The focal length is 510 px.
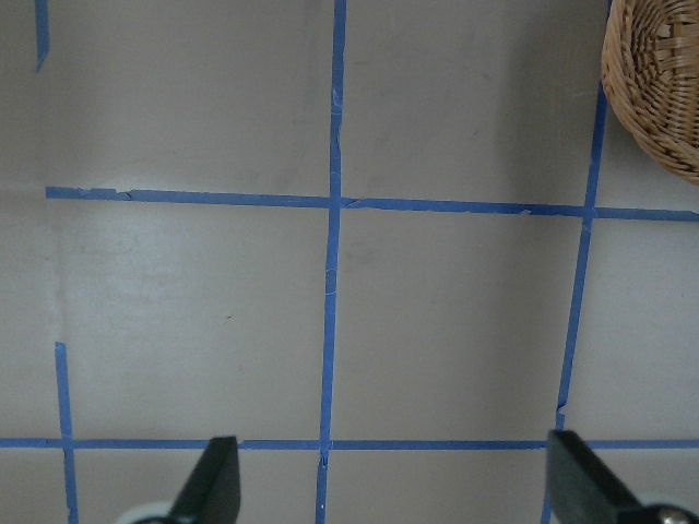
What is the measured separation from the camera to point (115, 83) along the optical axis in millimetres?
424

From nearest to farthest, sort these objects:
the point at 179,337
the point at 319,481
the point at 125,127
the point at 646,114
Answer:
the point at 646,114 → the point at 125,127 → the point at 179,337 → the point at 319,481

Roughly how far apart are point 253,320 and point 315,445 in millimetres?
143

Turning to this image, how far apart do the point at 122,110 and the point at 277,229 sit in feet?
0.536

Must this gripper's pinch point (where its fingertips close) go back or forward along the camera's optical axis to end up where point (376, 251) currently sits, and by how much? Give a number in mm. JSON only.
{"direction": "forward", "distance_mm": 307}

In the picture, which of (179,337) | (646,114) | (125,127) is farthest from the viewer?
(179,337)

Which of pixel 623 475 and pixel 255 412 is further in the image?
pixel 623 475

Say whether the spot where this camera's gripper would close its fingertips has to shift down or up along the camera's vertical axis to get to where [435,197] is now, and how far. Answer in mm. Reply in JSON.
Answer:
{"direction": "up", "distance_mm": 117}

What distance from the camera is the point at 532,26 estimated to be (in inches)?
17.16

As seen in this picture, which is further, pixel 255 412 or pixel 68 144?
pixel 255 412

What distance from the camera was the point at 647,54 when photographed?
430 millimetres

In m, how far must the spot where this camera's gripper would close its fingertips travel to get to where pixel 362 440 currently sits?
0.367

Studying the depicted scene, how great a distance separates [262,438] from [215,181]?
25.2 centimetres

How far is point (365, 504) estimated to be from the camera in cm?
52.2

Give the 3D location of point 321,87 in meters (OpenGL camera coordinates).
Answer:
(-0.026, 0.149, -0.435)

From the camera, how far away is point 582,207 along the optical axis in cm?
47.2

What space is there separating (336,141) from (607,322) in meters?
0.316

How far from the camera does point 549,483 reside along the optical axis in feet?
0.468

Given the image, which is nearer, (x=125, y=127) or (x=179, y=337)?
(x=125, y=127)

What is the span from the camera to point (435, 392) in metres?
0.501

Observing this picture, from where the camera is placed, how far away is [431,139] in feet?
1.476

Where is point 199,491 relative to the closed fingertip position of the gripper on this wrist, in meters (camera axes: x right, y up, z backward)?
(-0.046, 0.005, 0.045)

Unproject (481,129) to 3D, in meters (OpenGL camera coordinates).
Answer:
(0.115, 0.118, -0.451)

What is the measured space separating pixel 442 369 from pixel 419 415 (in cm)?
5.3

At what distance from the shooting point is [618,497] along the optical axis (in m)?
0.110

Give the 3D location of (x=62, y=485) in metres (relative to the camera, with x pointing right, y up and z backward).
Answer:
(-0.284, -0.219, -0.496)

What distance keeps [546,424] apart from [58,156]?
52.3 centimetres
